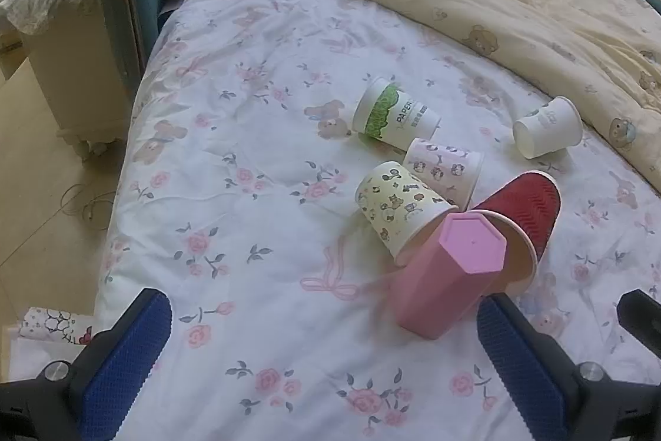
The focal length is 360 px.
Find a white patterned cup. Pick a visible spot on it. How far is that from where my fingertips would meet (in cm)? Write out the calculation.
Where the fingertips would meet: at (322, 285), depth ≈ 13.1 cm
White patterned cup: at (404, 209), depth ≈ 27.8 cm
Forward = object depth − fingertip depth = 27.8 − 13.1 = 14.7 cm
Right of the fingertips ≈ 6.3 cm
Down from the fingertips ≈ -2.0 cm
Distance = √(forward² + right² + down²) = √(14.7² + 6.3² + (-2.0)²) = 16.1 cm
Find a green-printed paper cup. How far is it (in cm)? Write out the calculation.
Position in the image: (387, 113)
Edges: (382, 141), (409, 95)
Apparent span = √((409 − 382)² + (141 − 95)²) = 53 px
Physical span ≈ 5.8 cm
Depth = focal length × physical span / apparent span = 360 × 5.8 / 53 = 39.4 cm
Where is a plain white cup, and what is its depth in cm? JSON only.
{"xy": [554, 126], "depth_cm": 38.5}
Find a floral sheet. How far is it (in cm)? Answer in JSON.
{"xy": [286, 416], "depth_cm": 20.9}
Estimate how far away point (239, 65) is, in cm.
47.3
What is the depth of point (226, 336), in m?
0.24
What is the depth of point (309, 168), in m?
0.37
